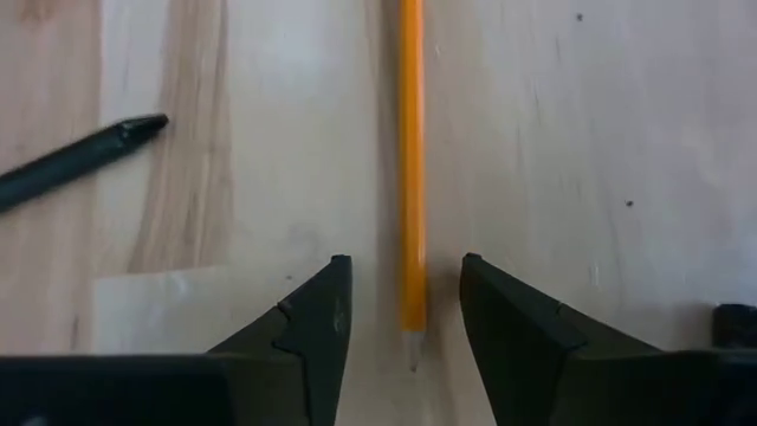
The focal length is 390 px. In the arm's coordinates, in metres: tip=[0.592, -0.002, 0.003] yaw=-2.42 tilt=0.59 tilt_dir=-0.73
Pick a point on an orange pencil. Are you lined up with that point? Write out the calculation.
Orange pencil: pixel (411, 212)
Spot straight below the gripper: (413, 279)
Gap right in the picture: about -0.001 m
Gap up in the picture: about 0.021 m
Picture right, in the arm's axes = (cos(yaw), sin(yaw)) = (cos(-2.42), sin(-2.42)) = (-0.751, -0.661)
Picture up, in the arm's axes = (-sin(yaw), cos(yaw)) = (0.661, -0.751)
Move = gap right * picture right + gap up * picture up = -0.001 * (-0.751, -0.661) + 0.021 * (0.661, -0.751) = (0.015, -0.015) m
New position = tip + move = (0.592, -0.002) + (0.015, -0.015) = (0.607, -0.017) m
Length of the move = sqrt(0.015^2 + (-0.015)^2) = 0.021 m
Lined up (within 0.02 m)? 0.021 >= 0.02, so no
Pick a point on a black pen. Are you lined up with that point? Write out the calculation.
Black pen: pixel (72, 161)
Spot straight below the gripper: (413, 279)
Gap right in the picture: about -0.109 m
Gap up in the picture: about 0.037 m
Picture right, in the arm's axes = (cos(yaw), sin(yaw)) = (cos(-2.42), sin(-2.42)) = (-0.751, -0.661)
Picture up, in the arm's axes = (-sin(yaw), cos(yaw)) = (0.661, -0.751)
Move = gap right * picture right + gap up * picture up = -0.109 * (-0.751, -0.661) + 0.037 * (0.661, -0.751) = (0.106, 0.044) m
New position = tip + move = (0.592, -0.002) + (0.106, 0.044) = (0.698, 0.042) m
Length of the move = sqrt(0.106^2 + 0.044^2) = 0.115 m
Lined up (within 0.02 m)? 0.115 >= 0.02, so no
